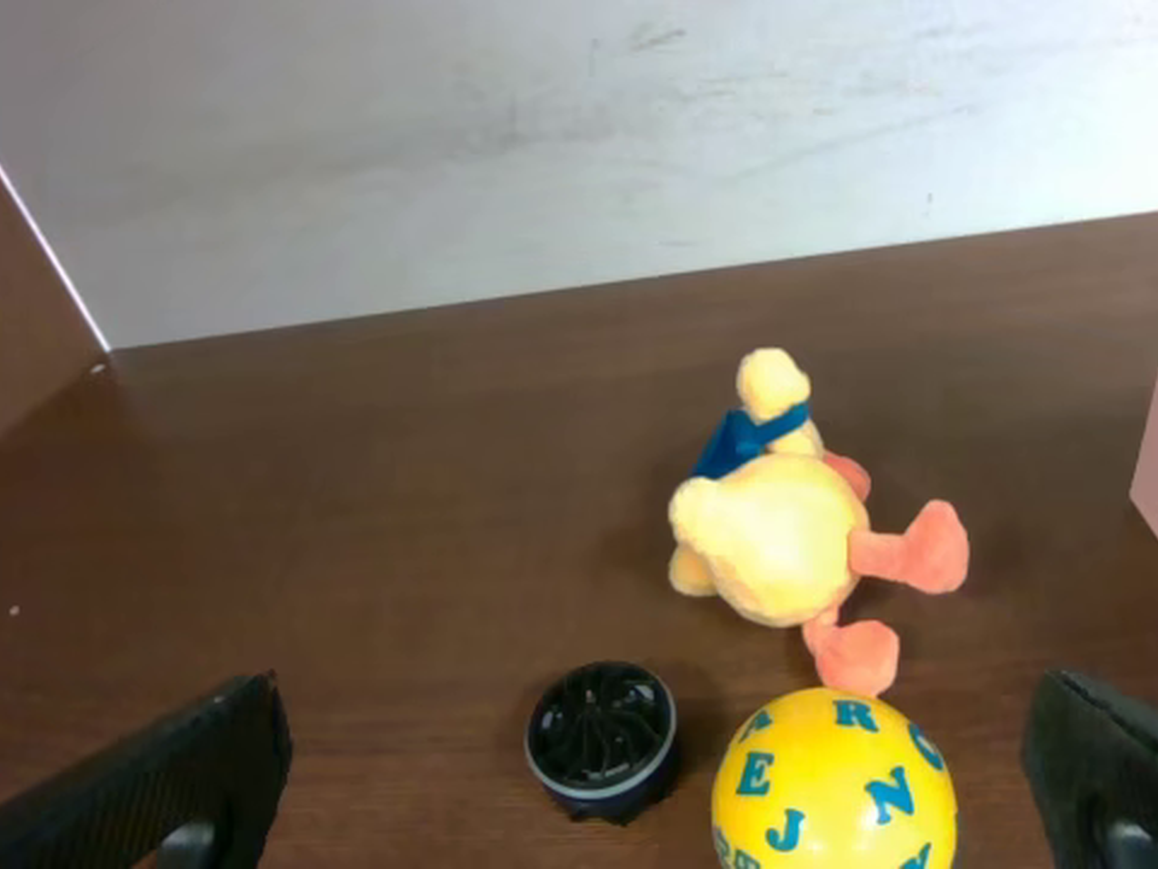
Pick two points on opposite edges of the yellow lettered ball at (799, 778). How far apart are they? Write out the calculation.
True span ≈ 6.4 cm
Opposite edges: (717, 778), (949, 778)
Span in the image = 949 - 717 = 232 px
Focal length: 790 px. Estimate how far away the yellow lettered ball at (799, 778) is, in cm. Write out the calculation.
Depth = focal length * true span / span in the image = 790 * 6.4 / 232 = 21.8 cm
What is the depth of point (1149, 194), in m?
0.571
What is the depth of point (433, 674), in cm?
32.3
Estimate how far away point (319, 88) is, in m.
0.559
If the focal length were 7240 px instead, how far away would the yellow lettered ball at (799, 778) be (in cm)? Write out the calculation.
Depth = focal length * true span / span in the image = 7240 * 6.4 / 232 = 199.7 cm
